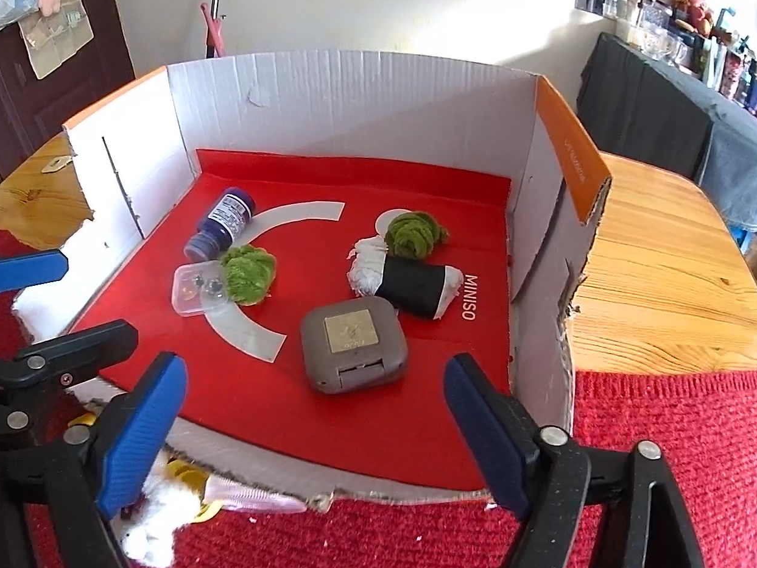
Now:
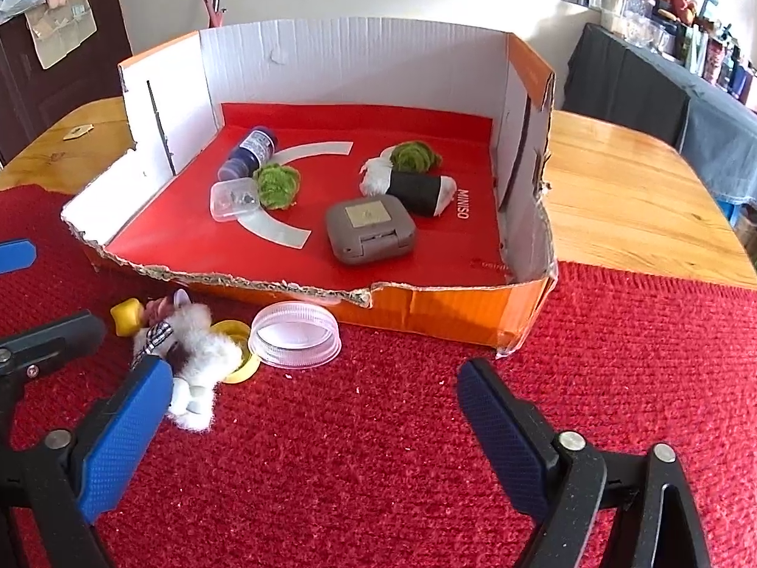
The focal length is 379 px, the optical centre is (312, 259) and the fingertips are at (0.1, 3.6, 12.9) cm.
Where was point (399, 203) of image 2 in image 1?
[390, 312]
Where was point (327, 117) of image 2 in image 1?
[316, 170]
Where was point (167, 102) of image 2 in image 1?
[129, 157]
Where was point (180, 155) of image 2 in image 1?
[148, 215]
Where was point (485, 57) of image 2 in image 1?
[507, 106]
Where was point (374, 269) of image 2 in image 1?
[354, 400]
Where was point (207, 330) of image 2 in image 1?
[161, 474]
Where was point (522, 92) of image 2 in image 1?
[554, 164]
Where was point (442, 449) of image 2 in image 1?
out of view
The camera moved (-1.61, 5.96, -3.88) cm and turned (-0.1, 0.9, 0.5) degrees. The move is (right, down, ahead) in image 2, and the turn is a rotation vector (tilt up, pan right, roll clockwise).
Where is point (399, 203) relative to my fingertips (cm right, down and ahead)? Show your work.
In image 1: (390, 312)
Lens distortion: small
Corrected for the turn = (390, 312) rotated by (0.1, -0.9, -0.5) degrees = (384, 311)
Shift in y = 311 − 203 = 108 px
Pixels from centre = 311 − 259 = 52 px
Depth = (focal length × move down − pixels from centre × move ahead) / shift = (379 × 5.96 − 52 × (-3.88)) / 108 = (2258.84 − (-201.76)) / 108 = 2460.6 / 108 = 22.8 cm
Right of the camera ≈ 5.4 cm
Down from the camera ≈ -3.5 cm
From the fingertips = (right, down, depth) − fingertips = (5.4, -3.5, 22.8) − (0.1, 3.6, 12.9) = (5.3, -7.1, 9.9) cm
Between the fingers? no
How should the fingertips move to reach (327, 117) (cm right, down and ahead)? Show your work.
In image 1: (316, 170)
Lens distortion: too large to triangulate
Depth ≈ 32.6 cm
Right of the camera ≈ 1.3 cm
Down from the camera ≈ -12.9 cm
From the fingertips = (right, down, depth) − fingertips = (1.3, -12.9, 32.6) − (0.1, 3.6, 12.9) = (1.2, -16.5, 19.7) cm
Between the fingers? no
